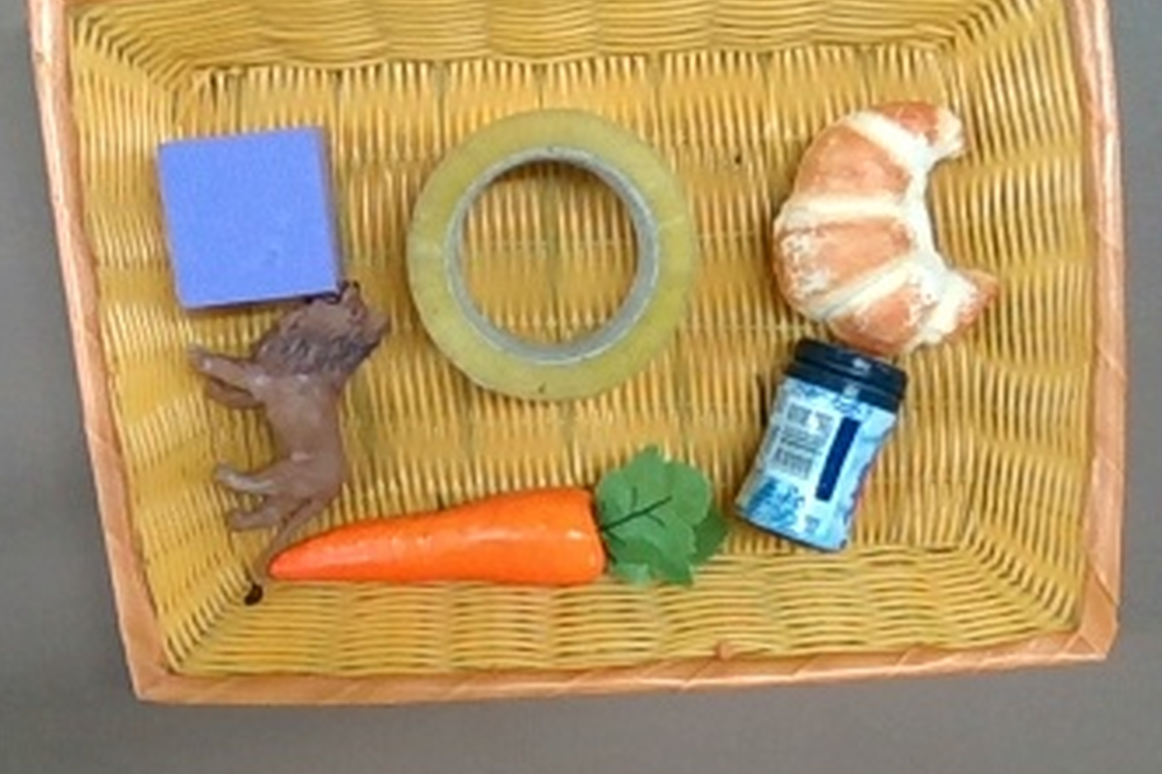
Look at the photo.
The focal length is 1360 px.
Not the length, the width: how wide is the tape? Roughly is fine. Tell me briefly.

110 millimeters

Distance between the tape @ <586, 362> and the yellow basket @ <712, 36> please
Roughly is fine. Tell me briefly.

Somewhere around 142 millimeters.

